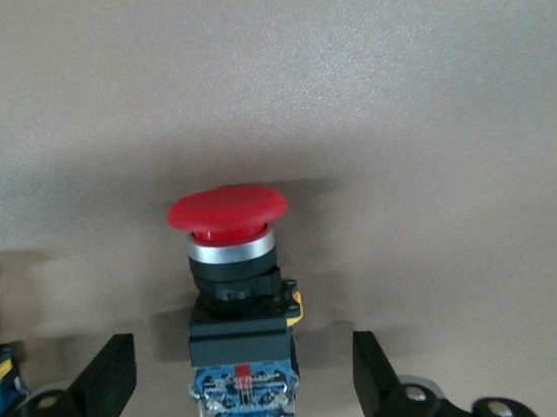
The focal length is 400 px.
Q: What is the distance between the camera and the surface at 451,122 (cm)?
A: 14.6 cm
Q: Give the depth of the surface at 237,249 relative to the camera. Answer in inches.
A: 5.0 in
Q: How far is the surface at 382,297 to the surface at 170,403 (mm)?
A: 99 mm
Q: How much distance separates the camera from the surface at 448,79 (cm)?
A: 14.2 cm
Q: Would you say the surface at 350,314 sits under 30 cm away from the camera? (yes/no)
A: yes
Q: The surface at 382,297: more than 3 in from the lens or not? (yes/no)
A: yes
